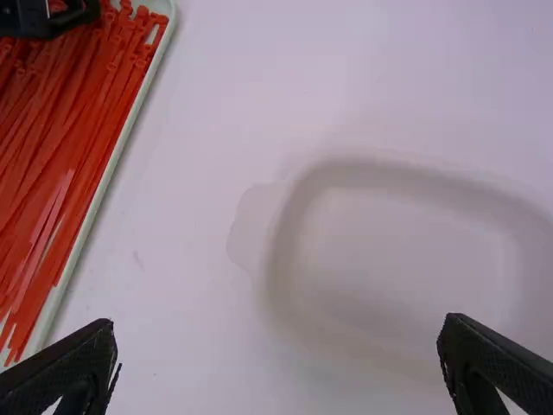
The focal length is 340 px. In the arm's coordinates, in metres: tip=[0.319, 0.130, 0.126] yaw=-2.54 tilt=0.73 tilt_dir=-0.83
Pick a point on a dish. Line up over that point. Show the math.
Dish: at (389, 259)
Going straight down, the gripper lands at: (308, 317)
Error right in the picture ≈ 0.062 m
Error up in the picture ≈ 0.040 m
Picture right, in the arm's axes = (cos(yaw), sin(yaw)) = (cos(-2.54), sin(-2.54)) = (-0.824, -0.566)
Picture up, in the arm's axes = (-sin(yaw), cos(yaw)) = (0.566, -0.824)
Move = error right · picture right + error up · picture up = 0.062 · (-0.824, -0.566) + 0.040 · (0.566, -0.824) = (-0.028, -0.068) m
Target = tip + move = (0.319, 0.130) + (-0.028, -0.068) = (0.291, 0.062) m
Length of the move = √((-0.028)² + (-0.068)²) = 0.074 m
Lined up to begin with (within 0.02 m)? 0.074 ≥ 0.02, so no
